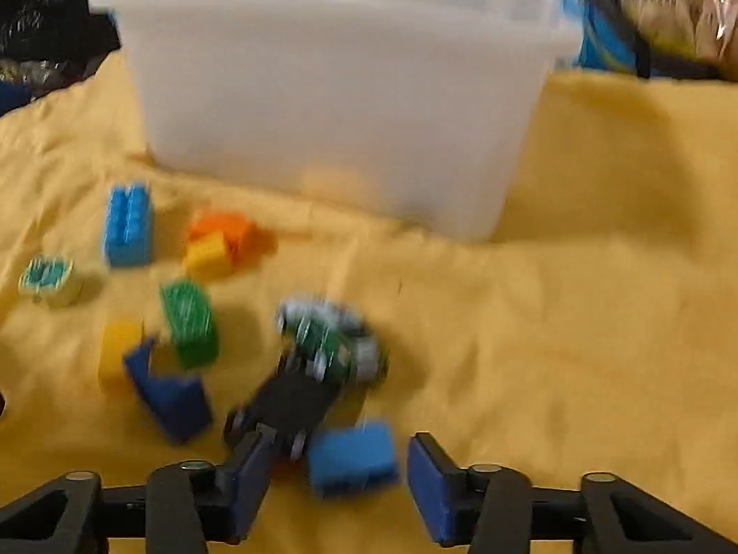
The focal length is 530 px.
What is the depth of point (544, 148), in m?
0.355
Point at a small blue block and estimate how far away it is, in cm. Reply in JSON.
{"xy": [351, 458], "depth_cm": 17.8}
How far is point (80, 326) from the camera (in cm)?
23.3
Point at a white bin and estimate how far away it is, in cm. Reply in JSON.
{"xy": [338, 81], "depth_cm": 23.7}
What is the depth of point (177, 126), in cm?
29.4
